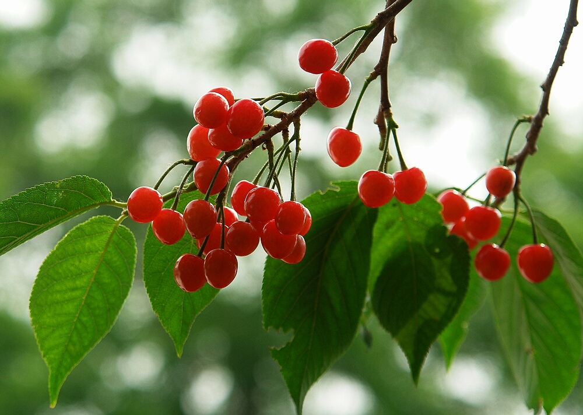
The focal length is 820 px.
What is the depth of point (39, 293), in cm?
21.5
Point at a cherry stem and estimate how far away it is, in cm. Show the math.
Location: (358, 102)
Edge pixels: (347, 129), (369, 76)
Size in pixels = sqrt((369 - 347)^2 + (129 - 76)^2) = 57 px
True size: about 1.5 cm
Distance = focal length * true size / size in pixels = 820 * 1.5 / 57 = 21.6 cm
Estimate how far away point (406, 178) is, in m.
0.217
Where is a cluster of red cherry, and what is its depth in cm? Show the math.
Location: (488, 228)
Edge pixels: (455, 190), (535, 282)
Size in pixels = sqrt((535 - 455)^2 + (282 - 190)^2) = 122 px
True size: about 3.8 cm
Distance = focal length * true size / size in pixels = 820 * 3.8 / 122 = 25.5 cm
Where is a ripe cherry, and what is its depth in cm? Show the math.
Location: (535, 262)
Edge pixels: (533, 245), (538, 282)
Size in pixels = sqrt((538 - 533)^2 + (282 - 245)^2) = 37 px
True size: about 1.2 cm
Distance = focal length * true size / size in pixels = 820 * 1.2 / 37 = 26.6 cm
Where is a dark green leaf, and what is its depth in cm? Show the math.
Location: (80, 293)
Edge pixels: (51, 405), (110, 218)
Size in pixels = sqrt((110 - 51)^2 + (405 - 218)^2) = 196 px
True size: about 5.2 cm
Distance = focal length * true size / size in pixels = 820 * 5.2 / 196 = 21.8 cm
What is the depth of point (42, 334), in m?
0.216
